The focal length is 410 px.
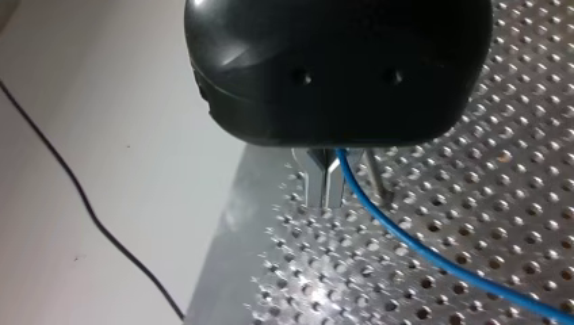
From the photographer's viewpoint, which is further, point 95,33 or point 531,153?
point 95,33

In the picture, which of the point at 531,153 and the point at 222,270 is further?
the point at 222,270

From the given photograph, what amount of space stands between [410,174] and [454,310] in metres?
0.102

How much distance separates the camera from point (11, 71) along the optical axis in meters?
1.848

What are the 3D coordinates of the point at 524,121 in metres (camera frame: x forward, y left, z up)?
(0.304, -0.172, 0.037)

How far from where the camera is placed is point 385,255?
0.290m

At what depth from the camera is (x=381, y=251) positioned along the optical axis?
29.2 centimetres

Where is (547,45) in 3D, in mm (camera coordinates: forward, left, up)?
(326, -203, 100)

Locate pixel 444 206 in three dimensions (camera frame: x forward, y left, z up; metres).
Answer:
(0.292, -0.109, -0.025)

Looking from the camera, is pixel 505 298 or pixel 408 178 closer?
pixel 505 298

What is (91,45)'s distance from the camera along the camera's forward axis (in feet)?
5.742

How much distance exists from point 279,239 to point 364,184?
0.079m

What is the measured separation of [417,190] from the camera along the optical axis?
30.4 cm

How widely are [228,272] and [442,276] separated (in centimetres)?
15.8

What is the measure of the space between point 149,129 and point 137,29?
69.4 cm

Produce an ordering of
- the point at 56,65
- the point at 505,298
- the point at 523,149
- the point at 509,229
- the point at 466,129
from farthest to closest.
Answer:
the point at 56,65 → the point at 466,129 → the point at 523,149 → the point at 509,229 → the point at 505,298

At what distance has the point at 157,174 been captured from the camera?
1.163 meters

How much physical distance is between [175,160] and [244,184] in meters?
0.843

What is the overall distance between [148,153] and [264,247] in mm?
970

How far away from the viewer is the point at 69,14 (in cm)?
195.3

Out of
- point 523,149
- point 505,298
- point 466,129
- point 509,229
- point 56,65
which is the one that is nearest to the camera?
point 505,298

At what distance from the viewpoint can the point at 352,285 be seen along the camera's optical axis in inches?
11.45

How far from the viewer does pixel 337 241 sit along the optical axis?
30.7 centimetres
